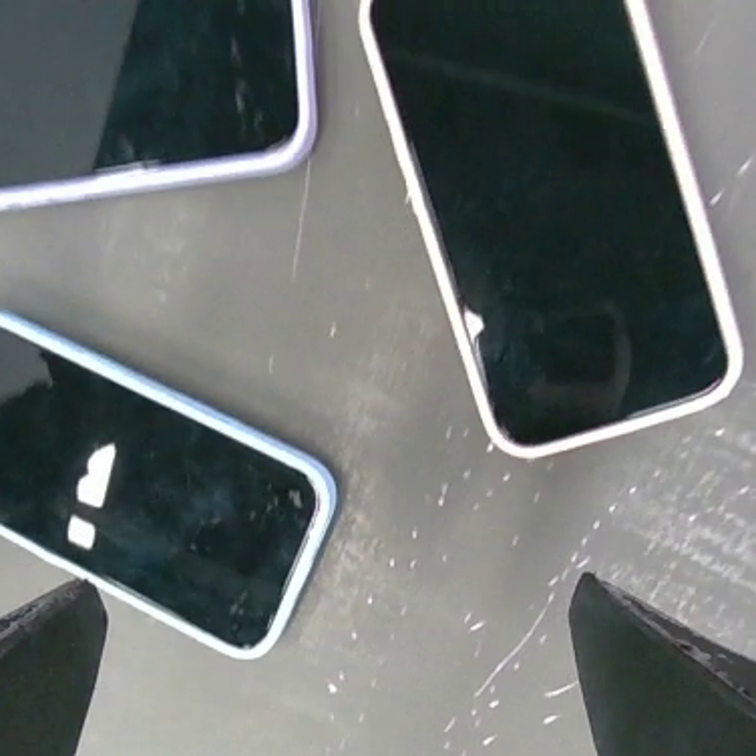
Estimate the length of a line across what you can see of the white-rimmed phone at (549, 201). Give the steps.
Physical size ≈ 7.6 cm
Opposite edges: (425, 237), (690, 161)
Size in pixels = √((690 − 425)² + (237 − 161)²) = 276 px
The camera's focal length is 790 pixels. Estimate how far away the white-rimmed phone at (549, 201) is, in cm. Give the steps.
Depth = focal length × physical size / size in pixels = 790 × 7.6 / 276 = 21.8 cm
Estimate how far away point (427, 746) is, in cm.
27.7
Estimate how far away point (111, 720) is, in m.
0.305
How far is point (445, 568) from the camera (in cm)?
26.5
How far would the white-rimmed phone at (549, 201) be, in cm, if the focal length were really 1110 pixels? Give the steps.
Depth = focal length × physical size / size in pixels = 1110 × 7.6 / 276 = 30.6 cm
